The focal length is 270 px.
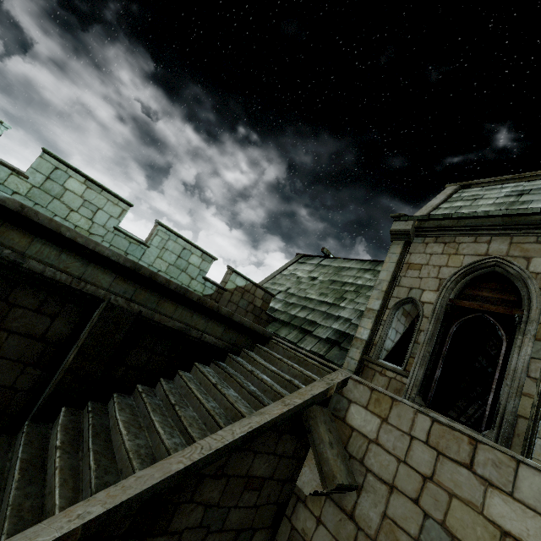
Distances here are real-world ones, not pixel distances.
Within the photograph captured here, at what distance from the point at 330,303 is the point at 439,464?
8007 mm

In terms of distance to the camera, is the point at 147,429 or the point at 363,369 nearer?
the point at 147,429

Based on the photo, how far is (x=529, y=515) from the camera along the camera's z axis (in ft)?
9.21

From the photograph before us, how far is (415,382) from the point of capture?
243 inches

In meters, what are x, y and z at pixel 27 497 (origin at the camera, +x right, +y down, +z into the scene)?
(-2.75, 2.57, 3.07)

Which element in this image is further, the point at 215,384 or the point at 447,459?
the point at 215,384

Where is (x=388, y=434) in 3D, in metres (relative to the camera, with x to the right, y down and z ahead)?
(1.76, 2.45, 4.03)

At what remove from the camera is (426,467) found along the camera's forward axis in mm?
3551

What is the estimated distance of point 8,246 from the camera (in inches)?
155

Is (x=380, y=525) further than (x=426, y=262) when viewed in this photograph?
No

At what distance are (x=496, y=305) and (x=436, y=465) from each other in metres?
4.08

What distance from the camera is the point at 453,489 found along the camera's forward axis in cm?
328

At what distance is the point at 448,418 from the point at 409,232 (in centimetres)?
472

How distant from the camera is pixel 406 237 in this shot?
7969mm

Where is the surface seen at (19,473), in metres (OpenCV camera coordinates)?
(-3.06, 2.48, 3.29)

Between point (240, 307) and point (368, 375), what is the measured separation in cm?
543

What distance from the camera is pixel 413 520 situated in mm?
3387

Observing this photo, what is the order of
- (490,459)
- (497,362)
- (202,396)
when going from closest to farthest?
(490,459) < (202,396) < (497,362)

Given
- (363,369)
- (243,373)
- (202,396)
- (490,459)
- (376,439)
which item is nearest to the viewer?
(490,459)

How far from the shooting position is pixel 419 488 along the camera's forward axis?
349cm

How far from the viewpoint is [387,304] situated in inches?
297

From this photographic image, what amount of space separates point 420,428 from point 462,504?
823mm

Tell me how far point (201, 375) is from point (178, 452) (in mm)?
2082
